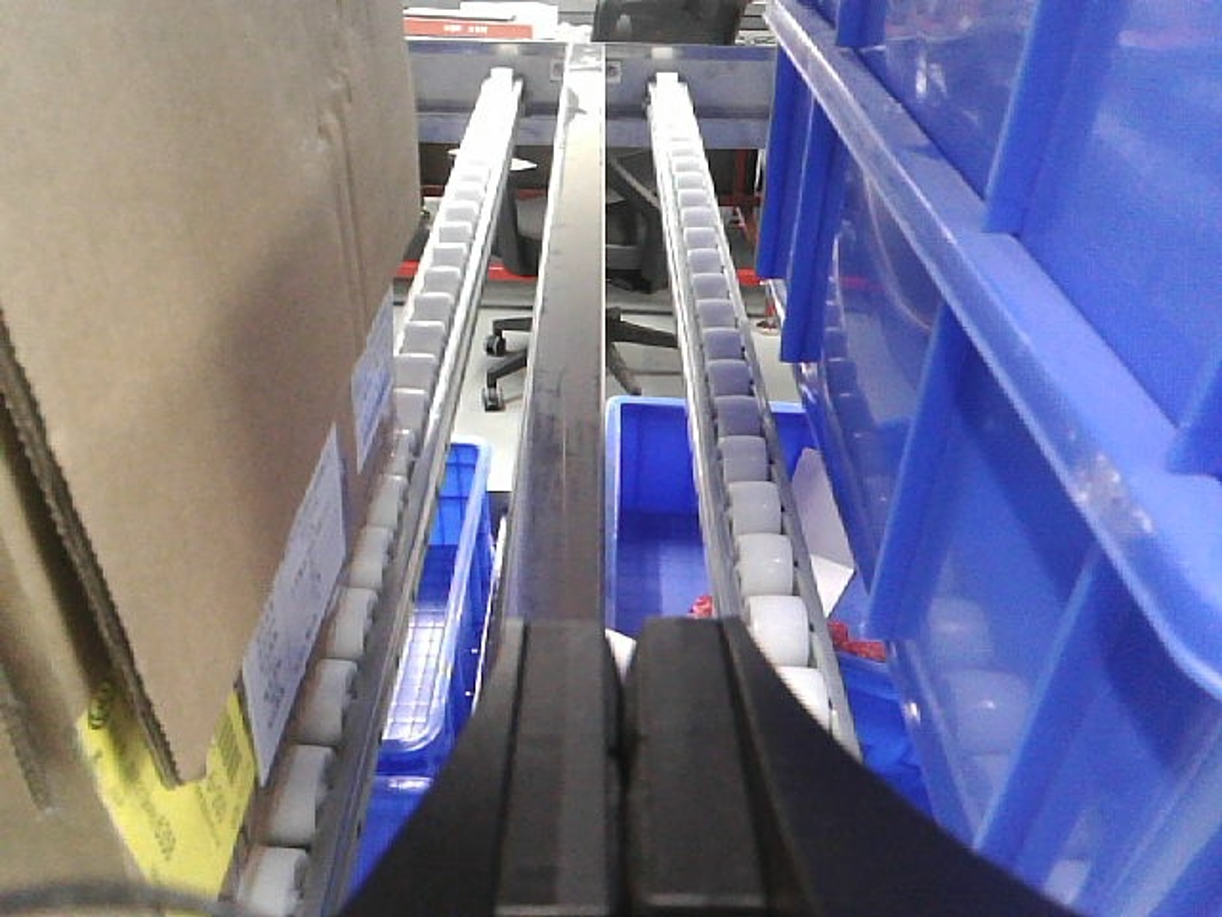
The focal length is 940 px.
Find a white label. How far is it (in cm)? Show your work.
Location: (371, 400)
Edges: (362, 471), (378, 309)
Size in the image = √((378 - 362)² + (471 - 309)²) = 163 px
True size ≈ 7.2 cm
Depth = focal length × true size / size in the image = 940 × 7.2 / 163 = 41.5 cm
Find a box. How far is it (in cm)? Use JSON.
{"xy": [210, 195], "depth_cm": 20.5}
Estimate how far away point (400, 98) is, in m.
0.412
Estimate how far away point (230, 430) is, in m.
0.220
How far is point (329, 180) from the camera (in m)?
0.289
